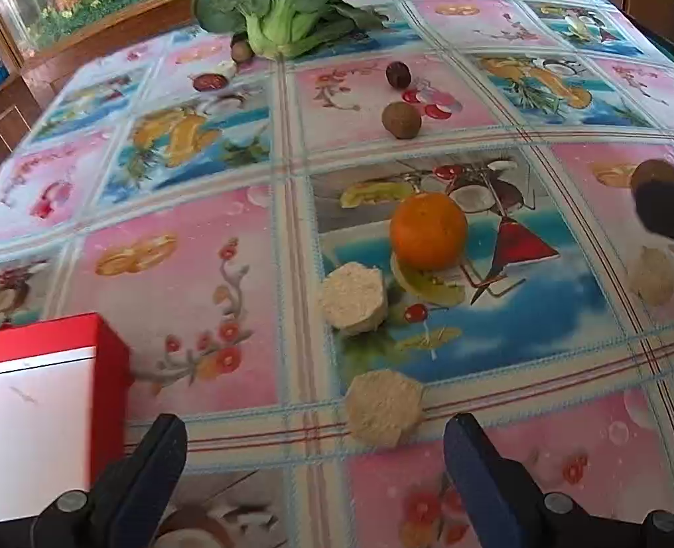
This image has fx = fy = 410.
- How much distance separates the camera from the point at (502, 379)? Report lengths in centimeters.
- 13.7 cm
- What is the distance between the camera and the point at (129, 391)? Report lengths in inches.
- 6.0 in
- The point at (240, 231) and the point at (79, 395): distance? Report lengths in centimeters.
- 11.0 cm
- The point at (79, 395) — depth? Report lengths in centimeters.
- 14.7 cm
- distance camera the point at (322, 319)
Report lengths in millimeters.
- 162 mm
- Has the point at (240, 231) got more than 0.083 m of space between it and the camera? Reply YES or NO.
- YES
